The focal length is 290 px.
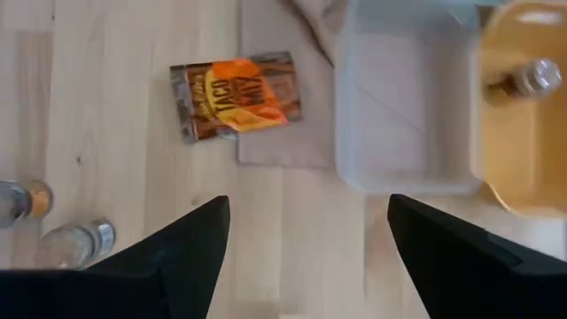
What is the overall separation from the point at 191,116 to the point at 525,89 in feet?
1.145

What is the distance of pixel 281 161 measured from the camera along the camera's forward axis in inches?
12.06

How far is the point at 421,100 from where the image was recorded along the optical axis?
0.329 metres

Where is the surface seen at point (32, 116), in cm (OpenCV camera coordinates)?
(-24.8, -4.2, 27.9)

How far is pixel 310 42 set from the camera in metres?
0.315

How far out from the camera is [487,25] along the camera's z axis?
0.269 metres

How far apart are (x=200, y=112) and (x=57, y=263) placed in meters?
0.175

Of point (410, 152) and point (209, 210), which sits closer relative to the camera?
point (209, 210)

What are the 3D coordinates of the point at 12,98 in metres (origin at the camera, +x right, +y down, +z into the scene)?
(-0.266, -0.059, 0.277)

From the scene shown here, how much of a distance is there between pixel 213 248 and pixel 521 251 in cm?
7.7

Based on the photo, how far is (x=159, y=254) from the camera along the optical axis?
61 millimetres

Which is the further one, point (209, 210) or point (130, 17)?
point (130, 17)

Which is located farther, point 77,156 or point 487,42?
point 487,42

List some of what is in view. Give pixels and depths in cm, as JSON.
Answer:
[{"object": "orange foil packet", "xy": [236, 92], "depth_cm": 29.1}]

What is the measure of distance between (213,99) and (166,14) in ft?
0.349

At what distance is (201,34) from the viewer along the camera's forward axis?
0.995ft

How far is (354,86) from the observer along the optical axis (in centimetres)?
32.0

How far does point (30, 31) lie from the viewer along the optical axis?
282 millimetres
